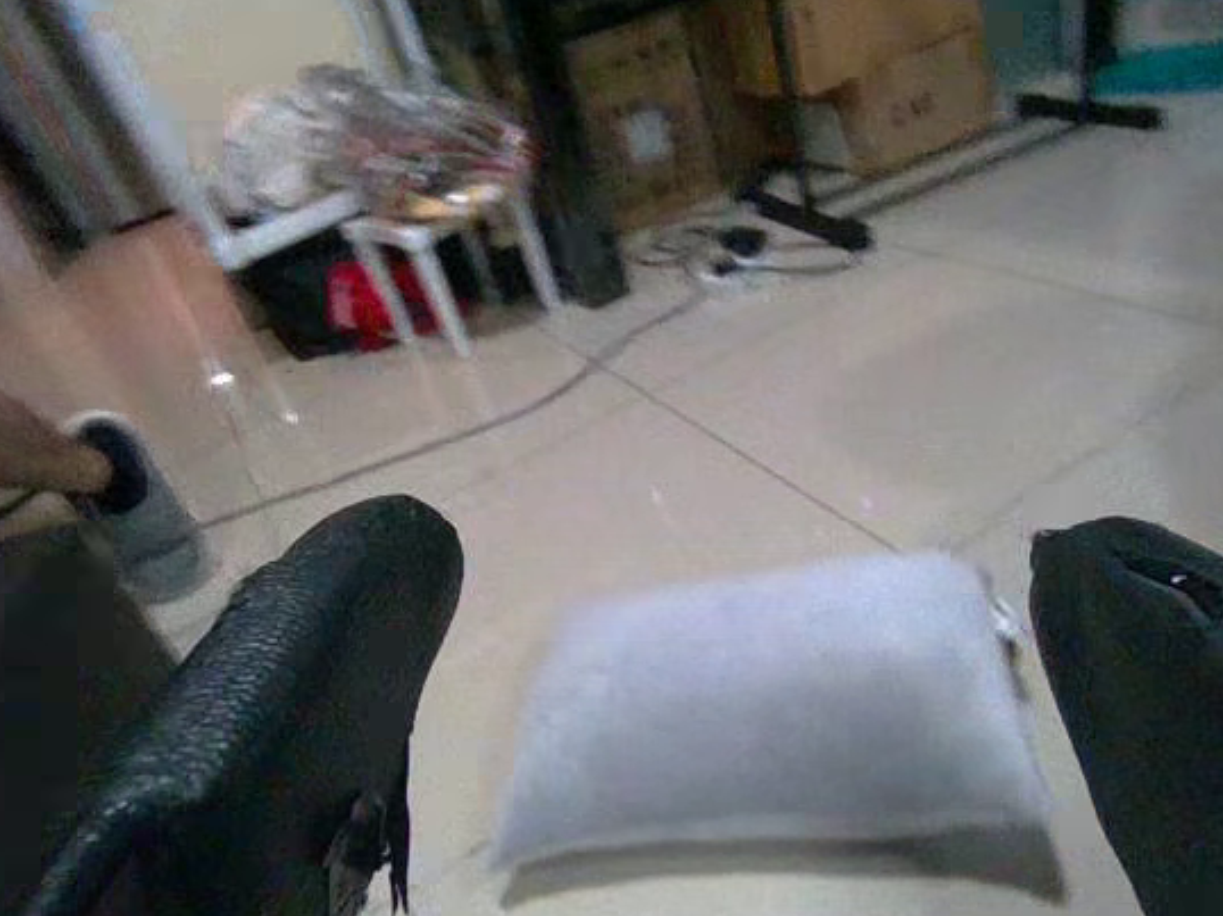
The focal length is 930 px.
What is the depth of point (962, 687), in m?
0.65
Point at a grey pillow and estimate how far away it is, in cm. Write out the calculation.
Location: (833, 701)
Edges: (521, 730), (1012, 686)
Span in pixels = sqrt((1012 - 521)^2 + (730 - 686)^2) = 493 px
True span: about 38.0 cm
Distance from the camera = focal length * true span / span in pixels = 930 * 38.0 / 493 = 71.7 cm
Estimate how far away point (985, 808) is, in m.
0.61
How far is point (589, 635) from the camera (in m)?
0.80
